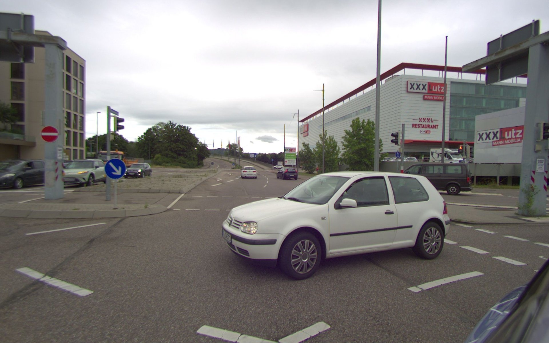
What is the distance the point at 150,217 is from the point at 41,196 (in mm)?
6893

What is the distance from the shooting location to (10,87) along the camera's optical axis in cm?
5724

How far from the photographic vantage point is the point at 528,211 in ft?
31.7

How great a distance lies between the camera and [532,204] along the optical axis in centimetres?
942

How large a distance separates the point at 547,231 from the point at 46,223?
12.3 m

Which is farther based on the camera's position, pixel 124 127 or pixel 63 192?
pixel 63 192

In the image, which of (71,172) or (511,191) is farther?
(511,191)

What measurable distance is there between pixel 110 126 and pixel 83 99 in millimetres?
64361

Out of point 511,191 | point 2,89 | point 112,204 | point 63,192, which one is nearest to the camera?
point 112,204

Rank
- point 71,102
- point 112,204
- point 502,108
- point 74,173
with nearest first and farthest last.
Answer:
point 112,204 < point 74,173 < point 502,108 < point 71,102

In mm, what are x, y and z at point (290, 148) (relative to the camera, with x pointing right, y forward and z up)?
(4706, 69438, 4677)

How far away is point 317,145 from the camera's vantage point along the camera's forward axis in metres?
50.7

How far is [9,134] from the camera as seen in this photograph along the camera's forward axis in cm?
4454

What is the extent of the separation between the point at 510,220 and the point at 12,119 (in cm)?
6231

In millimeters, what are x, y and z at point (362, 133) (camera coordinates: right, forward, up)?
(11627, 36062, 4219)

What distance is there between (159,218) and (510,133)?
27105 millimetres

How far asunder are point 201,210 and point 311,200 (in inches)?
228

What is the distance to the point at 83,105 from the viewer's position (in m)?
63.1

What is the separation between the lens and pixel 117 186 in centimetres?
1491

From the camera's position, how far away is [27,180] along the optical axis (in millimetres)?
16056

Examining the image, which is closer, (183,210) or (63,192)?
(183,210)

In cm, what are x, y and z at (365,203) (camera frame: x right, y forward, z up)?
(152, 454, -54)

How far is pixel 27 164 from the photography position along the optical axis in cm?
1825
